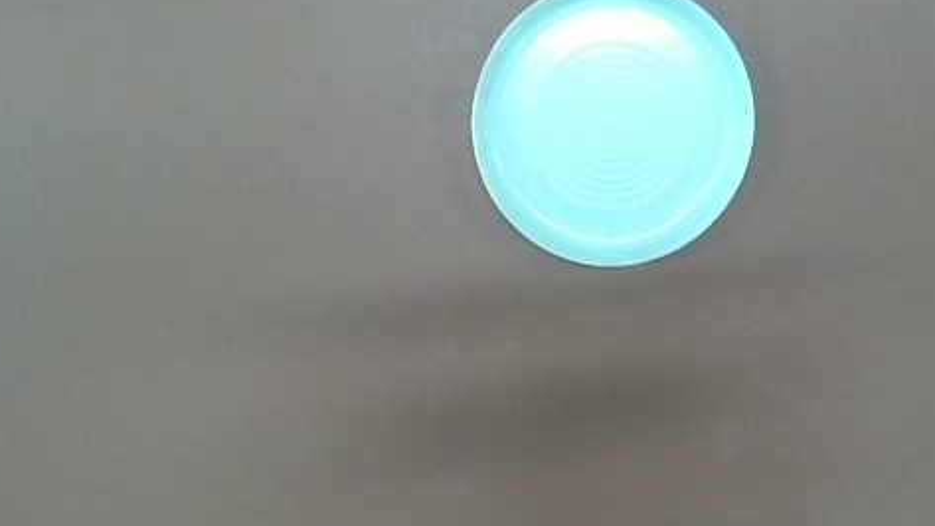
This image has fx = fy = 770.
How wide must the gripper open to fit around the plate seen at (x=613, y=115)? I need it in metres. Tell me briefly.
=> Around 0.186 meters across.
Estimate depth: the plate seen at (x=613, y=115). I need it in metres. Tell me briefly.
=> Maybe 0.508 meters.
